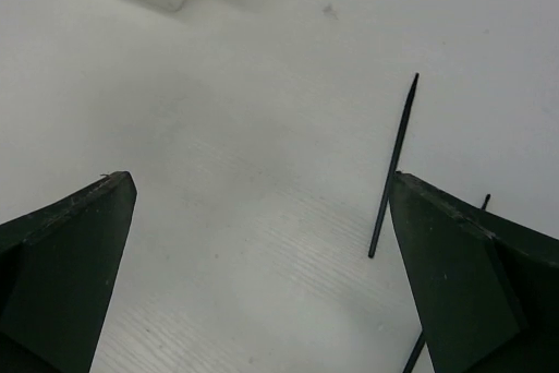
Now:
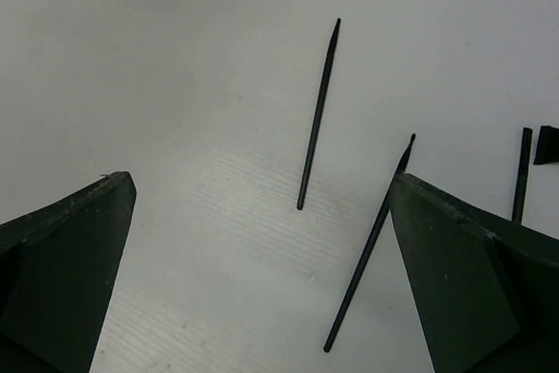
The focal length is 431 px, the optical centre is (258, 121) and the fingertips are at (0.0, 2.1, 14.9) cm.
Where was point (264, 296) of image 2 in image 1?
[332, 339]
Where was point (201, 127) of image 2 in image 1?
[276, 166]
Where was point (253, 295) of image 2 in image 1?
[321, 337]
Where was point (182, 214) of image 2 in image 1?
[255, 250]
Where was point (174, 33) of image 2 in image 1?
[255, 73]
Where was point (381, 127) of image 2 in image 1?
[456, 184]
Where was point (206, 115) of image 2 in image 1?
[282, 155]
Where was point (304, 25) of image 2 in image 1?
[382, 77]
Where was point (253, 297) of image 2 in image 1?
[321, 339]
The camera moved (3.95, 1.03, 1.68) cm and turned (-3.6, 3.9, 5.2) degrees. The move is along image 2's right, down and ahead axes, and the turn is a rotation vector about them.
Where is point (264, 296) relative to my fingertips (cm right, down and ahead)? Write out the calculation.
In image 1: (332, 339)
Lens distortion: small
Corrected for the turn = (332, 339) rotated by (3.6, -3.9, -5.2) degrees = (318, 298)
Parallax in x = 318 − 264 = 54 px
Pixels from centre = 318 − 258 = 60 px
Depth = (focal length × move right − pixels from centre × move ahead) ÷ parallax = (431 × 3.95 − 60 × 1.68) ÷ 54 = (1702.45 − 100.8) ÷ 54 = 1601.65 ÷ 54 = 29.7 cm
Right of the camera = (x − centre x) × depth ÷ focal length = (264 − 258) × 29.7 ÷ 431 = 0.4 cm
Down from the camera = (y − centre y) × depth ÷ focal length = (296 − 121) × 29.7 ÷ 431 = 12.1 cm
Offset = (right, down, depth) − fingertips = (0.4, 12.1, 29.7) − (0.0, 2.1, 14.9) = (0.4, 10.0, 14.8) cm
Between the fingers? no
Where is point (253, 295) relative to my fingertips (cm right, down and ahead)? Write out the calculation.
In image 1: (321, 337)
Lens distortion: small
Corrected for the turn = (321, 337) rotated by (3.6, -3.9, -5.2) degrees = (307, 297)
Parallax in x = 307 − 253 = 54 px
Pixels from centre = 307 − 258 = 49 px
Depth = (focal length × move right − pixels from centre × move ahead) ÷ parallax = (431 × 3.95 − 49 × 1.68) ÷ 54 = (1702.45 − 82.32) ÷ 54 = 1620.13 ÷ 54 = 30.0 cm
Right of the camera = (x − centre x) × depth ÷ focal length = (253 − 258) × 30.0 ÷ 431 = -0.3 cm
Down from the camera = (y − centre y) × depth ÷ focal length = (295 − 121) × 30.0 ÷ 431 = 12.1 cm
Offset = (right, down, depth) − fingertips = (-0.3, 12.1, 30.0) − (0.0, 2.1, 14.9) = (-0.3, 10.0, 15.1) cm
Between the fingers? no
